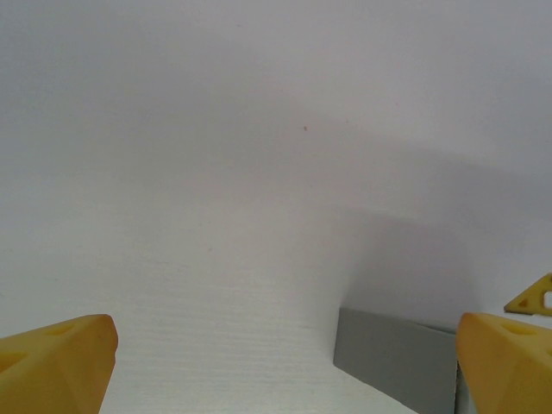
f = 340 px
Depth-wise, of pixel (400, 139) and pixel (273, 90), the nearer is pixel (273, 90).
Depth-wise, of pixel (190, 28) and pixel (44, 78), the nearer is pixel (44, 78).
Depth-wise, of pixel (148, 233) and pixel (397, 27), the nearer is pixel (148, 233).
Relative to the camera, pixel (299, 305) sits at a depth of 23 cm.
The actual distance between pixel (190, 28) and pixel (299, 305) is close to 20 cm.
